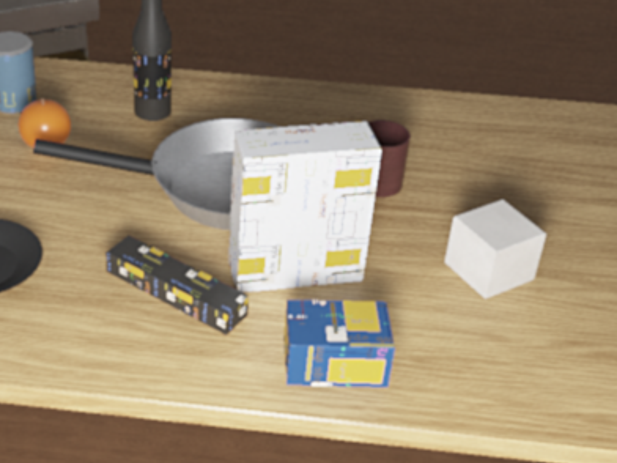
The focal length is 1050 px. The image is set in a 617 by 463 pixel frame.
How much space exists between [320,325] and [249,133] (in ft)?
0.80

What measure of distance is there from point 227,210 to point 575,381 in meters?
0.51

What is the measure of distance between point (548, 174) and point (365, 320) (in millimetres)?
515

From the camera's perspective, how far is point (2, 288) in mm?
1279

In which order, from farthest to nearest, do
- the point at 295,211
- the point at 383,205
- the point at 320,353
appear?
the point at 383,205 → the point at 295,211 → the point at 320,353

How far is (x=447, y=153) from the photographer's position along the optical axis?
162.6 centimetres

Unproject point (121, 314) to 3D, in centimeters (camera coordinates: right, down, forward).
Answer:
(-23.0, 10.2, 128.6)

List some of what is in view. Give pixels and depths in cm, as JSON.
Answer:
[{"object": "box", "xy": [178, 284], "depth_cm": 128.7}]

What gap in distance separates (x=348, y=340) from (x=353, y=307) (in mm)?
56

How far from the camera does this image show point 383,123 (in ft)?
5.01

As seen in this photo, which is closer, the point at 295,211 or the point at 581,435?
the point at 581,435

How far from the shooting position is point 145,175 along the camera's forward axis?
1.52m

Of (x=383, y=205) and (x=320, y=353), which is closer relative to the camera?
(x=320, y=353)

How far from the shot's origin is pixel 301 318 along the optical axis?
1214 millimetres

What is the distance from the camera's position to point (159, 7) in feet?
5.05

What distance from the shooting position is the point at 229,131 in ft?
5.17

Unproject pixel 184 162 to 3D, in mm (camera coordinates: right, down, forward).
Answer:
(-182, -101, 1543)

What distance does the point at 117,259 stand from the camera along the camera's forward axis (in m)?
1.32
